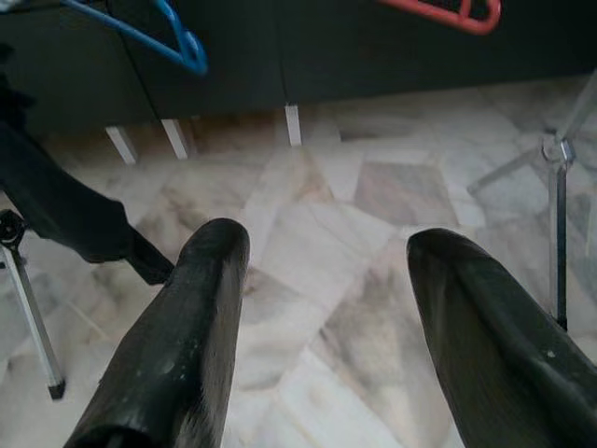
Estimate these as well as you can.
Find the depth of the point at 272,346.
0.841 m
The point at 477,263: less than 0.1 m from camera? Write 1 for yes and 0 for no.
1
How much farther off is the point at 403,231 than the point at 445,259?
0.927 m
